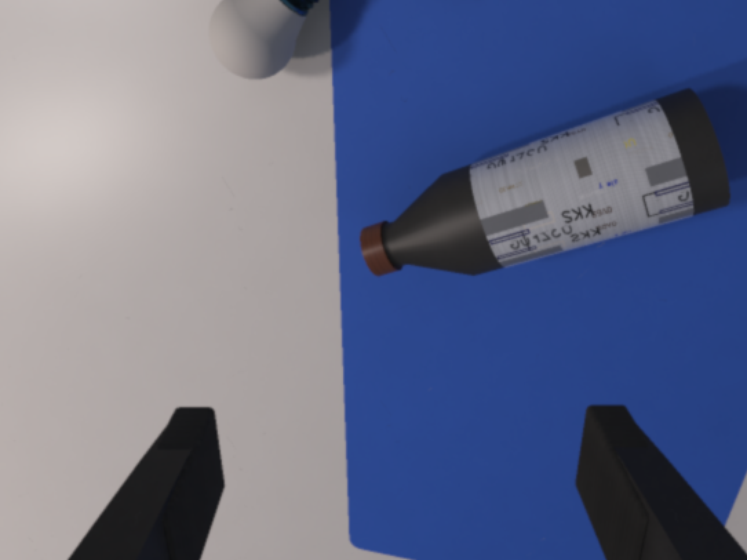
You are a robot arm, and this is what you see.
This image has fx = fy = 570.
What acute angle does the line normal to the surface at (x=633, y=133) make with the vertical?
Roughly 56°.

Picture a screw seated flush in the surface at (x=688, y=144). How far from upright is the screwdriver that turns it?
Roughly 29°.

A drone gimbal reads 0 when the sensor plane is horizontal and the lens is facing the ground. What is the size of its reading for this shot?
Roughly 34°.

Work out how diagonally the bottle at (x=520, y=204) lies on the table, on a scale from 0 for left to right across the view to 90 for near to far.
Roughly 25°.

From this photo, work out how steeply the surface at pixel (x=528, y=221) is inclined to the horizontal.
Roughly 5°.

